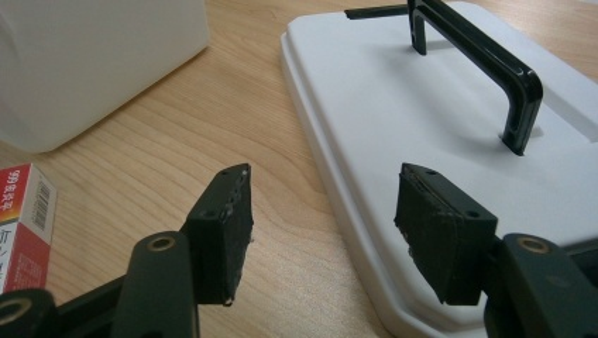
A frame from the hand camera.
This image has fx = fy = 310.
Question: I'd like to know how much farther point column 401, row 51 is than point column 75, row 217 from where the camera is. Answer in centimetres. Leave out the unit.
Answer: 5.3

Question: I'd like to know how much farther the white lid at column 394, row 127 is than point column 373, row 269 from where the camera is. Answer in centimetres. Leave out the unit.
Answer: 3.6

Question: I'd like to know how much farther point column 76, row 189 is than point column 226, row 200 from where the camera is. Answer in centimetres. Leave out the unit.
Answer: 9.0

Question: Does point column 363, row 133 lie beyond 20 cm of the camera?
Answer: no

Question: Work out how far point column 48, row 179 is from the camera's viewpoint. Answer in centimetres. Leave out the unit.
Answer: 17.0

